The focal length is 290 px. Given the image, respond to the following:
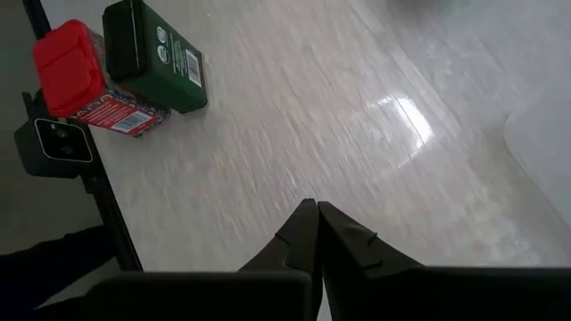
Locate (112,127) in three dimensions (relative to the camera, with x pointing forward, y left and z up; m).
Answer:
(0.252, 0.153, 0.030)

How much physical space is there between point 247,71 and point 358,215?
16.1cm

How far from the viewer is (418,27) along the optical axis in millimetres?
232

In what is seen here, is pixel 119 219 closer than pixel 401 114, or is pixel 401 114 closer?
pixel 401 114

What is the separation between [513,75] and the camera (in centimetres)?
21.0

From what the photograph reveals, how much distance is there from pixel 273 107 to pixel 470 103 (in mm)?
156

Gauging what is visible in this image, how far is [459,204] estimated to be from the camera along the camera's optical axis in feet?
0.685

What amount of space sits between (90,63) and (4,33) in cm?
25.6

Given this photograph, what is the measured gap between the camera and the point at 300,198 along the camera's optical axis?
0.782 feet

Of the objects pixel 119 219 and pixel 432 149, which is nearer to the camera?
pixel 432 149

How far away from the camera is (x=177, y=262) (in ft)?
0.849

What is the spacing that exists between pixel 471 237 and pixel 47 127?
36.1 cm

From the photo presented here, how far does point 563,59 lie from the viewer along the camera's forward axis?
0.668 feet

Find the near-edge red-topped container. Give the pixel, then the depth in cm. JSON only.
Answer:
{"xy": [71, 76], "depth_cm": 20.5}

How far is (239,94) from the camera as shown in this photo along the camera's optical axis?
26.4 centimetres

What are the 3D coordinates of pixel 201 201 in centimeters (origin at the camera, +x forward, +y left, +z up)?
(26.0, 7.7, -3.6)

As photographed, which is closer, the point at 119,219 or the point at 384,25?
the point at 384,25

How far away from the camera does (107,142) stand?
0.293 metres
